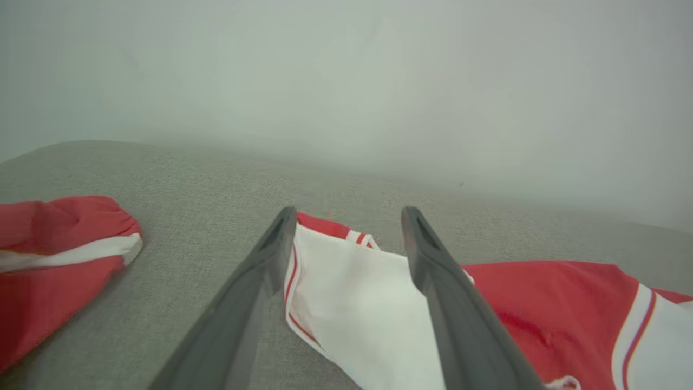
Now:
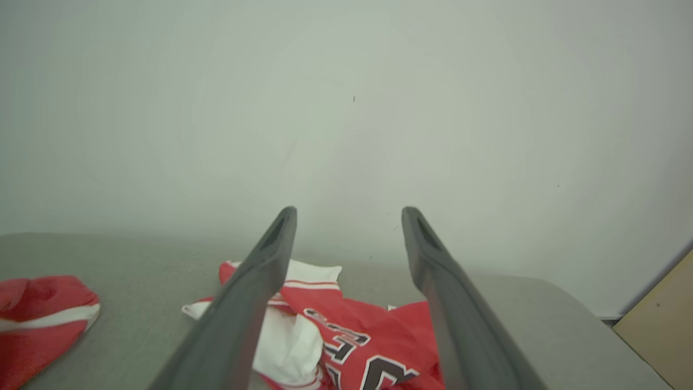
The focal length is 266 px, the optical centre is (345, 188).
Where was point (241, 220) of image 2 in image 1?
[309, 131]
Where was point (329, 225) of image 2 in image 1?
[417, 142]
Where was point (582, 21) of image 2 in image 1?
out of view
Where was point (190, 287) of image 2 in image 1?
[251, 214]
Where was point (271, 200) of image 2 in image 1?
[345, 106]
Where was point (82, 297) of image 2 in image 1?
[114, 224]
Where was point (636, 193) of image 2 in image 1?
out of view
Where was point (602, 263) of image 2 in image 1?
out of view
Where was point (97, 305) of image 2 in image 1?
[136, 235]
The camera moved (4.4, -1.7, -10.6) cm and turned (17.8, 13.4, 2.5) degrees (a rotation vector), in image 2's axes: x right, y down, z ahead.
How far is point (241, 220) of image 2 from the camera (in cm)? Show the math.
In image 1: (309, 131)
Lens distortion: small
Without the rotation = (309, 131) rotated by (-17.8, -13.4, -2.5) degrees = (242, 217)
Parallax in y = 217 - 220 = -3 px, too small to triangulate
Depth ≈ 49.9 cm
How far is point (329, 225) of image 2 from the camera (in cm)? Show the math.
In image 1: (417, 142)
Lens distortion: small
Without the rotation = (417, 142) rotated by (-17.8, -13.4, -2.5) degrees = (352, 224)
Parallax in x = 352 - 329 = 23 px
Pixels from centre = 352 - 345 = 7 px
Depth = (focal length * move right - pixels from centre * move ahead) / parallax = (266 * 4.4 - 7 * (-10.6)) / 23 = (1170.4 - (-74.2)) / 23 = 1244.6 / 23 = 54.1 cm
